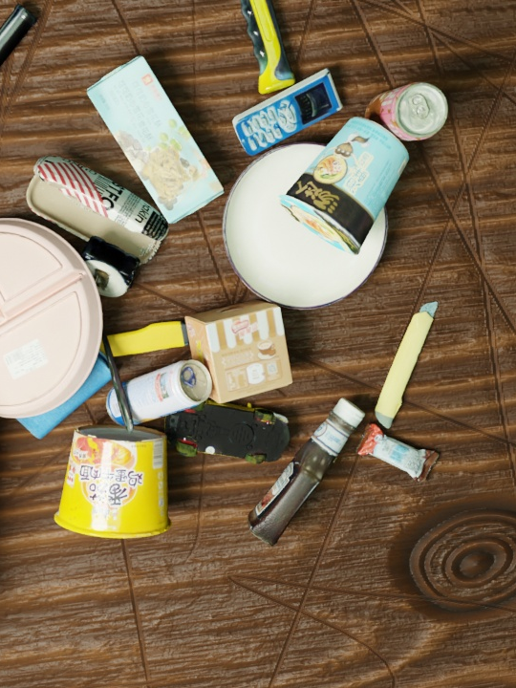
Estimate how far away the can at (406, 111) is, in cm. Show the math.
Endpoints: (365, 111), (448, 111)
Real size ≈ 9.0 cm
Size in the image = 448 − 365 = 83 px
Focal length ≈ 880 px
Depth = focal length × real size / size in the image = 880 × 9.0 / 83 = 95.4 cm
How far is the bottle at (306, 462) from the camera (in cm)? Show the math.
Endpoints: (353, 403), (256, 537)
Real size ≈ 20.1 cm
Size in the image = √((353 − 256)² + (537 − 403)²) = 165 px
Depth = focal length × real size / size in the image = 880 × 20.1 / 165 = 107.2 cm
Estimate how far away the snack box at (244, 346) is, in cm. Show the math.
Endpoints: (191, 356), (285, 336)
Real size ≈ 11.2 cm
Size in the image = √((285 − 191)² + (356 − 336)²) = 96 px
Depth = focal length × real size / size in the image = 880 × 11.2 / 96 = 102.7 cm
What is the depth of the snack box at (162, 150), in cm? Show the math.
Endpoints: (111, 71), (197, 210)
Real size ≈ 18.5 cm
Size in the image = √((197 − 111)² + (210 − 71)²) = 163 px
Depth = focal length × real size / size in the image = 880 × 18.5 / 163 = 99.9 cm
